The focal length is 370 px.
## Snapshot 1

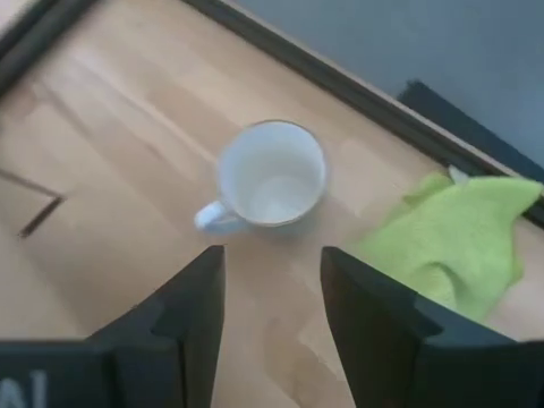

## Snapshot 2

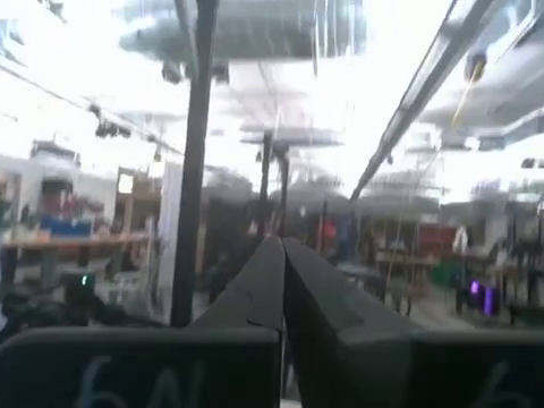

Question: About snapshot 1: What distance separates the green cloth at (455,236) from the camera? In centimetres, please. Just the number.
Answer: 34.2

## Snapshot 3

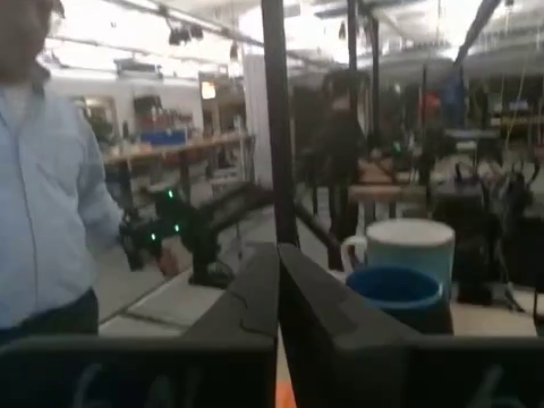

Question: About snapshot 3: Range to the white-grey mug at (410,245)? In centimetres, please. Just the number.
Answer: 41.3

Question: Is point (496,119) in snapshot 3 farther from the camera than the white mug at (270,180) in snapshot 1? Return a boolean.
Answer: true

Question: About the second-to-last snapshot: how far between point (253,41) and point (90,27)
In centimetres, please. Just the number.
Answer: 108.7

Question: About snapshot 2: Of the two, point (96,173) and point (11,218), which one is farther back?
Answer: point (96,173)

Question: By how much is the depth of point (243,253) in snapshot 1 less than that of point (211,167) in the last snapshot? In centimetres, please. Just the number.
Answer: 335.1

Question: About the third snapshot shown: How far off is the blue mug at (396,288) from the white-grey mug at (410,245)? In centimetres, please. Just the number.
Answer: 5.1

